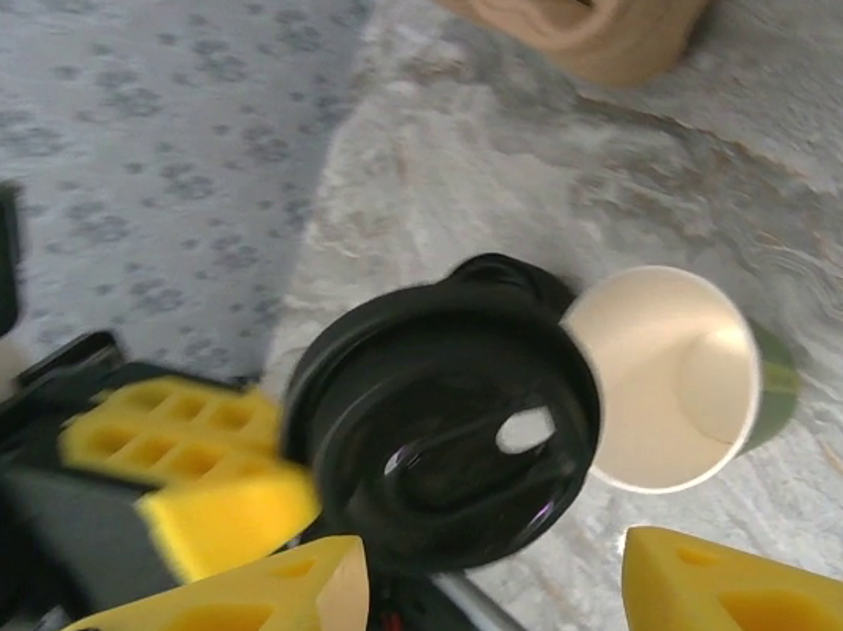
Would moving the lid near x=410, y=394 leftward in the camera view bring it horizontally closer to the brown cup carrier?
Answer:
no
If the photo were rotated a quarter turn counterclockwise, would the brown cup carrier end up nearer the bottom or top?
Answer:
top
Sweeping your gaze up the frame from its lower edge, which would you notice first, the lid or the brown cup carrier?
Answer:
the lid
Suppose the image is a map with north at the top. Is the brown cup carrier north of the lid?
Answer:
yes
